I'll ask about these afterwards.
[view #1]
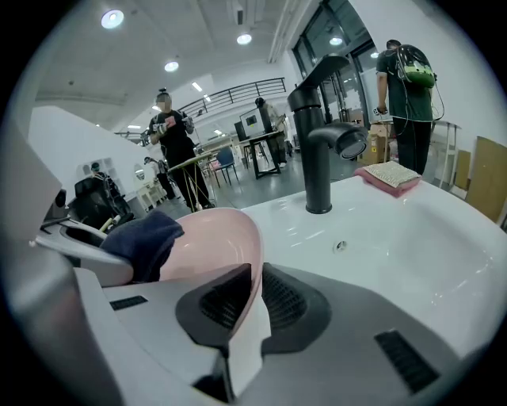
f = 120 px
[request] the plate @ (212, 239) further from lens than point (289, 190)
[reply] no
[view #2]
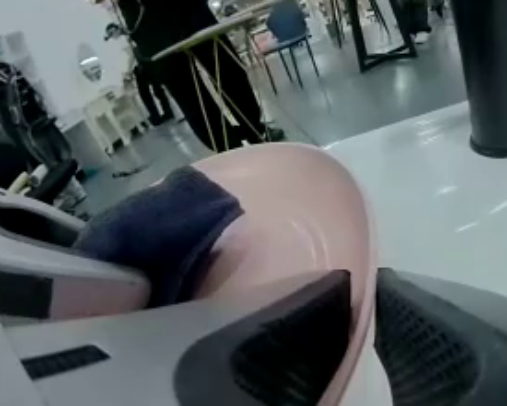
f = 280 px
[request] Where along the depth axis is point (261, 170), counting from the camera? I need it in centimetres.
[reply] 21 centimeters
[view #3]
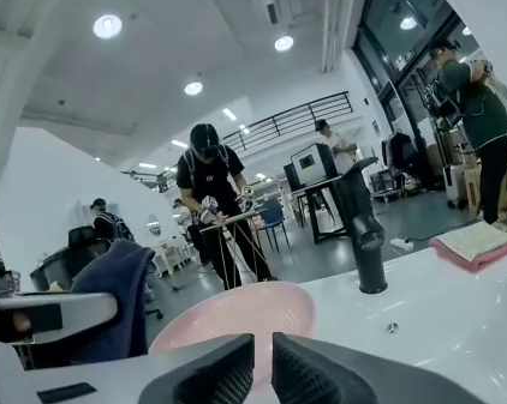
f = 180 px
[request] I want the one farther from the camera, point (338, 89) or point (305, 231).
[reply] point (338, 89)
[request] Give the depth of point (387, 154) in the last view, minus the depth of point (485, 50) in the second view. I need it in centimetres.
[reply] 352 centimeters
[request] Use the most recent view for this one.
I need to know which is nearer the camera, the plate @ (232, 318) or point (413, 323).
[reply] point (413, 323)
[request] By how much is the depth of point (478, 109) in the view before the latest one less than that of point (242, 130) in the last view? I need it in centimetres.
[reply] 550 centimeters
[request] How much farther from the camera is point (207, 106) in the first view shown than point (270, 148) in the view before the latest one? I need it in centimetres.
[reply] 352 centimeters
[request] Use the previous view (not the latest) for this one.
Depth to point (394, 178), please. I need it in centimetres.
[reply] 17 centimeters
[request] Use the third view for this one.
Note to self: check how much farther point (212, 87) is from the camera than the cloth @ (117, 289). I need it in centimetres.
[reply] 491 centimeters
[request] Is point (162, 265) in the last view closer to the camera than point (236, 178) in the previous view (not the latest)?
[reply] no
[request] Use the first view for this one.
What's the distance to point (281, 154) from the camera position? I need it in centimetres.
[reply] 246 centimeters
